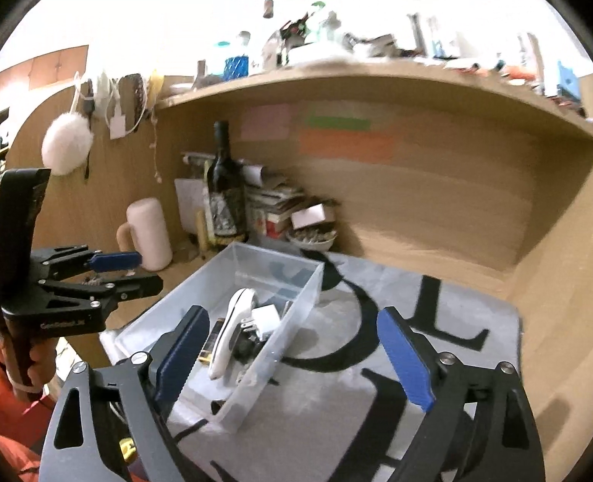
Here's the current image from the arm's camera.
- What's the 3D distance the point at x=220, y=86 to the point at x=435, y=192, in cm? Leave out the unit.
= 42.7
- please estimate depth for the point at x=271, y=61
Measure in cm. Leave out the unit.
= 28.2
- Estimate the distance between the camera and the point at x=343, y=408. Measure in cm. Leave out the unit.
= 21.2
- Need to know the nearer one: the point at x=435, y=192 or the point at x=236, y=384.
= point at x=236, y=384
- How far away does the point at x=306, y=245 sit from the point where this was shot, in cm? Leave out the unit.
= 47.7
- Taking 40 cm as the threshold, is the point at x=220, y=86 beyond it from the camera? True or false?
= False
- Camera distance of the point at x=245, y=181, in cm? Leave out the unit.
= 46.1
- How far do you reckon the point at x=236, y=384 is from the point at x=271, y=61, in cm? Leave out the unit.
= 44.7
